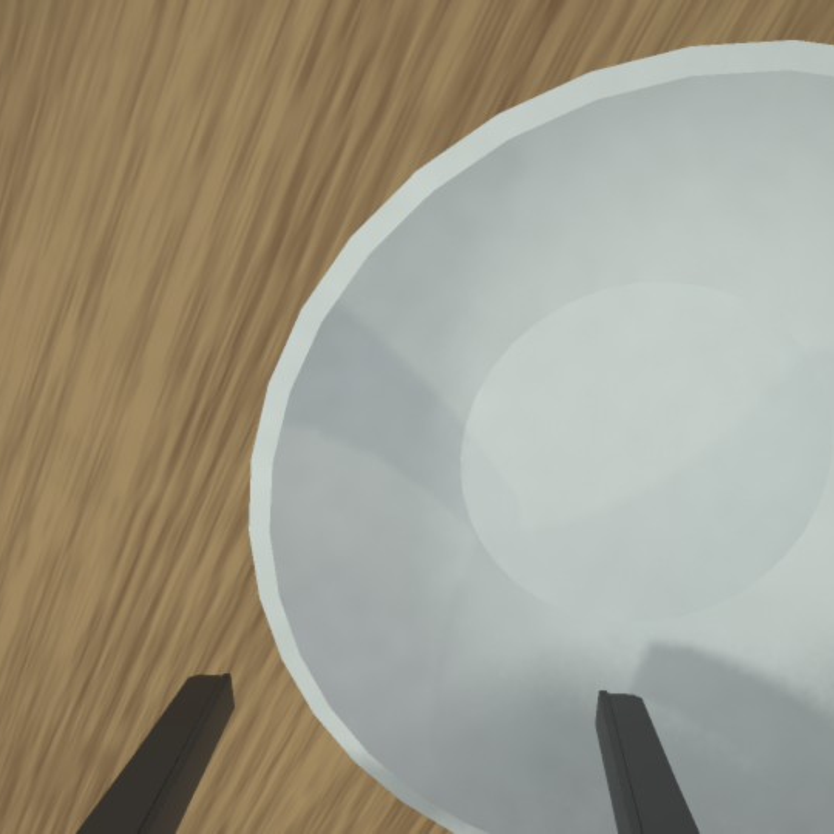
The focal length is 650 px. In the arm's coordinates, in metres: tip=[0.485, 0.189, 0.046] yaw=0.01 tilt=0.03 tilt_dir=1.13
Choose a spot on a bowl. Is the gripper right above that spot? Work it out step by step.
Bowl: at (661, 451)
Spot straight below the gripper: (421, 624)
Gap right in the picture ≈ 0.045 m
Gap up in the picture ≈ 0.044 m
Picture right, in the arm's axes = (cos(yaw), sin(yaw)) = (cos(0.01), sin(0.01)) = (1.000, 0.010)
Picture up, in the arm's axes = (-sin(yaw), cos(yaw)) = (-0.010, 1.000)
Move = gap right · picture right + gap up · picture up = 0.045 · (1.000, 0.010) + 0.044 · (-0.010, 1.000) = (0.045, 0.044) m
New position = tip + move = (0.485, 0.189) + (0.045, 0.044) = (0.530, 0.233) m
Length of the move = √(0.045² + 0.044²) = 0.063 m
Lined up (within 0.02 m)? 0.063 ≥ 0.02, so no
